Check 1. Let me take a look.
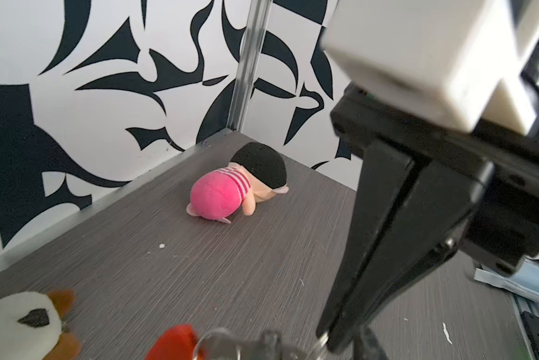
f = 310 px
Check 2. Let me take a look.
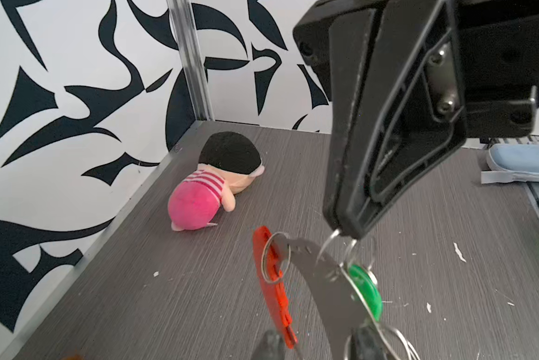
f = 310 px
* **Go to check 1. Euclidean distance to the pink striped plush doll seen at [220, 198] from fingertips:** 42.3 cm
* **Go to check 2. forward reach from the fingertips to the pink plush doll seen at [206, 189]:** 36.9 cm
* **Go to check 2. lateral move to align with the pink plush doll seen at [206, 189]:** Left: 16.8 cm
